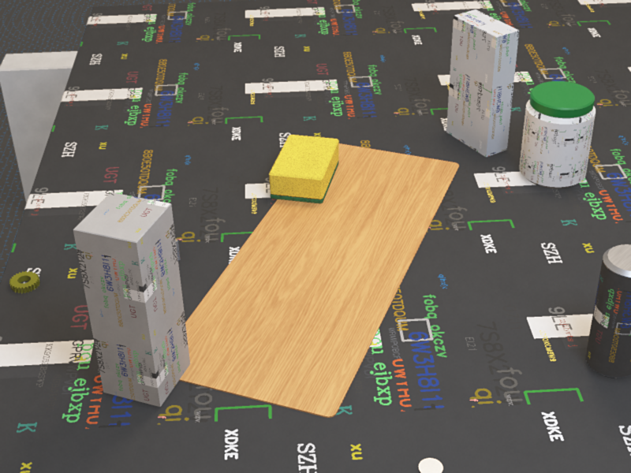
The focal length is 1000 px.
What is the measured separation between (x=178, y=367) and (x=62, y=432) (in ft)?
0.422

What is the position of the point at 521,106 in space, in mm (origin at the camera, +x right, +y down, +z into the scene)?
(311, -197, 1515)

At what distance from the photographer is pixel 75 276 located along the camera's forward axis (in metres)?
1.179

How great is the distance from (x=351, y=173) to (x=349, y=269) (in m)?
0.220

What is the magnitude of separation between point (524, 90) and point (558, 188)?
293mm

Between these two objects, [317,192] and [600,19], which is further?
[600,19]

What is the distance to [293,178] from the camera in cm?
128.2

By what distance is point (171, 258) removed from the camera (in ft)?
3.130

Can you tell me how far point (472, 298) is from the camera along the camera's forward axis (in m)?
1.130

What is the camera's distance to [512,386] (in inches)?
39.78

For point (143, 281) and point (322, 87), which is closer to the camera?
point (143, 281)

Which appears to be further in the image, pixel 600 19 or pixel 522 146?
pixel 600 19

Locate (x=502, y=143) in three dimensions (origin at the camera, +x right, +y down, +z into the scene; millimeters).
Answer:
(259, -130, 1392)

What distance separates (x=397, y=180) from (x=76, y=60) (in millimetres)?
654

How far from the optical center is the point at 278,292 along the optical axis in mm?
1144

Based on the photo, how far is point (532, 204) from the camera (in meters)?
1.288

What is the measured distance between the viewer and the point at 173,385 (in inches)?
39.84
